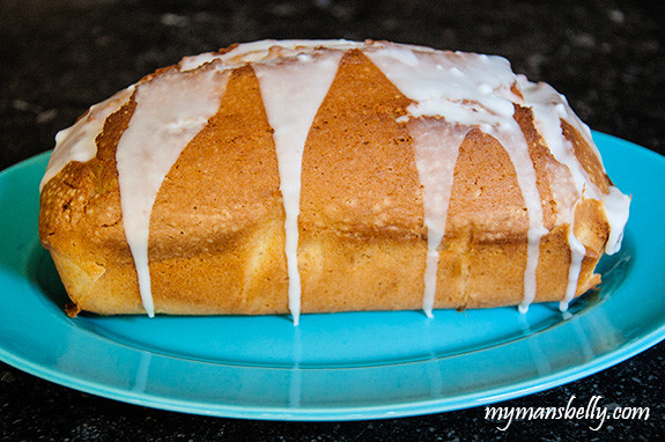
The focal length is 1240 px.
distance camera the pound cake loaf seen at 326,189
Use a full sentence.
Answer:
The range from the camera to the pound cake loaf seen at 326,189 is 0.459 meters.
Estimate the real-world distance between the point at 233,263 and the pound cake loaf seen at 326,189. Use a full sentence.
Answer:
A straight line from the point at 233,263 to the pound cake loaf seen at 326,189 would be 0.047 meters long.
Guess how far the point at 601,201 is from the lens. Use a full sentence.
Answer:
Along the camera's viewing axis, the point at 601,201 is 0.471 meters out.
i need the depth for the point at 233,263
Use a full sentence.
Answer:
The distance from the camera to the point at 233,263 is 0.472 meters.
What distance separates the point at 515,352 from the camera? Use a full sentence.
Answer:
The distance between the lens and the point at 515,352 is 0.441 meters.
Estimate depth: the point at 53,200. Use a full sentence.
Answer:
The point at 53,200 appears at a camera distance of 0.466 meters.
